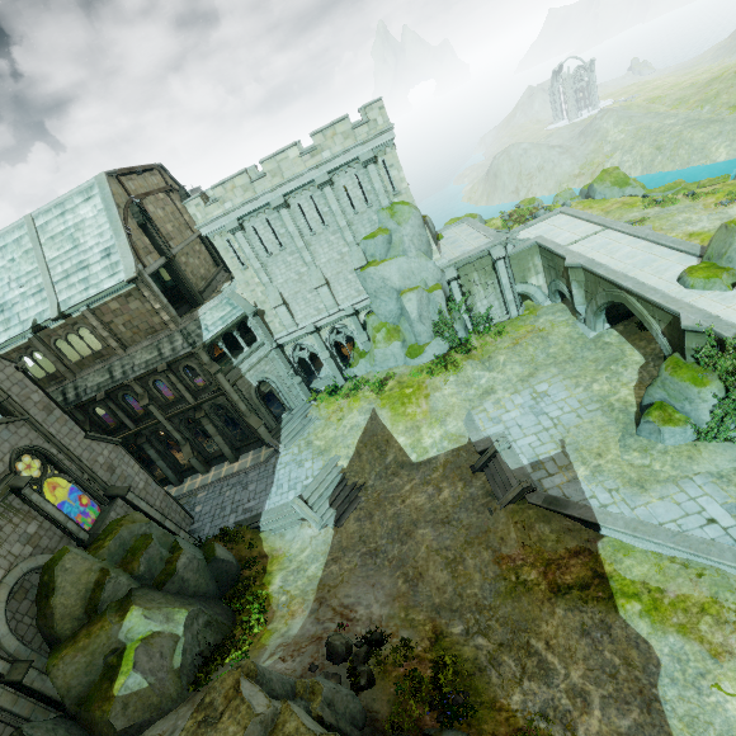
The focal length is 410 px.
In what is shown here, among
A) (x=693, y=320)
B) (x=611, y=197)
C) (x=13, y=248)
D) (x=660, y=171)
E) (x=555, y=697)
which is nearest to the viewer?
(x=555, y=697)

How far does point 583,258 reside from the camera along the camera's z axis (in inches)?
948

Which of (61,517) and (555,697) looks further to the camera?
(61,517)

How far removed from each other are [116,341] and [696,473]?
107ft

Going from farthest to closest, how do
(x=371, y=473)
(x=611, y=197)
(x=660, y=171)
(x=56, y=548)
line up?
(x=660, y=171) → (x=611, y=197) → (x=371, y=473) → (x=56, y=548)

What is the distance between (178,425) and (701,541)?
2987cm

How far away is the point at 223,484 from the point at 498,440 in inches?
779

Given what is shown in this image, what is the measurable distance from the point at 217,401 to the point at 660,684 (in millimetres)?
26701

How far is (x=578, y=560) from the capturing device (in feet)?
54.5

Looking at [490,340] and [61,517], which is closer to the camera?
[61,517]

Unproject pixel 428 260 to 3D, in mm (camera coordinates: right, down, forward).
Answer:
(4073, -7293, 27783)

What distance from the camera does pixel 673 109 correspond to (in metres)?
65.5

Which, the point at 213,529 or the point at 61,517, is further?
the point at 213,529

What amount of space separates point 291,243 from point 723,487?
26.1 meters

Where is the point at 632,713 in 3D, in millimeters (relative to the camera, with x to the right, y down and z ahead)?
(8304, 10873, 12802)

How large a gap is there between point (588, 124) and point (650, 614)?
3301 inches

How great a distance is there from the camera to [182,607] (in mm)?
17379

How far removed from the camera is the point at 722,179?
1413 inches

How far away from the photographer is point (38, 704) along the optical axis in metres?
15.2

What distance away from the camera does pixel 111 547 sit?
18399 mm

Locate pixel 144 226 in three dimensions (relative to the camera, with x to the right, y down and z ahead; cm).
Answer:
(-1538, -969, 2767)

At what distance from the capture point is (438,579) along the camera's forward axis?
62.1ft

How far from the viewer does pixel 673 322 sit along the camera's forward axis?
711 inches
